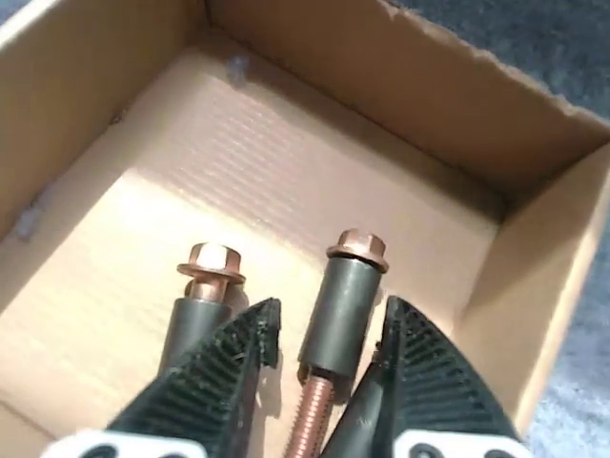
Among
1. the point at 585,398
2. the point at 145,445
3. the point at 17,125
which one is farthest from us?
the point at 585,398

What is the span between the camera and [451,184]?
166 millimetres

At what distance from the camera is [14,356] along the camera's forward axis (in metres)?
0.128

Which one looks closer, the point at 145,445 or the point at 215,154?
the point at 145,445

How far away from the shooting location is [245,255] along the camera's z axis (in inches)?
5.78

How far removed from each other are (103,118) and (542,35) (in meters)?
0.194

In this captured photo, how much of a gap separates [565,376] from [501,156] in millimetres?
79

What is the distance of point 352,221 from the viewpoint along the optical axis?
15.6 cm

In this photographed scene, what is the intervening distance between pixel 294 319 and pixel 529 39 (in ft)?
0.551

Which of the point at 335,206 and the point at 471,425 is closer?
the point at 471,425

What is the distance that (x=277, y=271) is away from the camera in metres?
0.146

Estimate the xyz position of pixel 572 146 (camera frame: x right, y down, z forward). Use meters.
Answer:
(0.078, -0.025, 0.131)

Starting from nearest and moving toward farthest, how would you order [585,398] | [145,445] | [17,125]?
[145,445] → [17,125] → [585,398]

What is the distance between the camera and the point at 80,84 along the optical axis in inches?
5.30

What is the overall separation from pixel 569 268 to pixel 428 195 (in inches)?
2.59

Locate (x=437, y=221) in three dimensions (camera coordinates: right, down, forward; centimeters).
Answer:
(4.5, -0.3, 16.0)

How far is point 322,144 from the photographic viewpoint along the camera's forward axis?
16.5 cm

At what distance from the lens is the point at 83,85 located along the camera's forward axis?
13.6cm

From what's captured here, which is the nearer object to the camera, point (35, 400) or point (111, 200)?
point (35, 400)

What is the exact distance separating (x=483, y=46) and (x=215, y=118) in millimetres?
124

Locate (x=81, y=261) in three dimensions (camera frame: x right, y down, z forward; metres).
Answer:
(-0.075, 0.010, 0.139)

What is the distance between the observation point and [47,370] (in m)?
0.127
